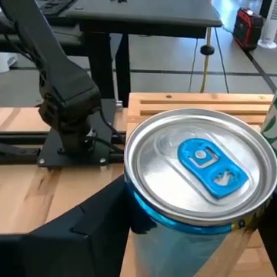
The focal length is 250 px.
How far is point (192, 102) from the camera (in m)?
0.35
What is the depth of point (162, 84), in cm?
233.6
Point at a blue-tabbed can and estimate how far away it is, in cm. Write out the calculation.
Location: (202, 173)
Endpoints: (131, 192), (271, 192)
Size in pixels = 271 − 131 = 140 px
True size ≈ 4.4 cm
Depth = focal length × true size / size in pixels = 250 × 4.4 / 140 = 7.9 cm
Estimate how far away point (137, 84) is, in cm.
232.3
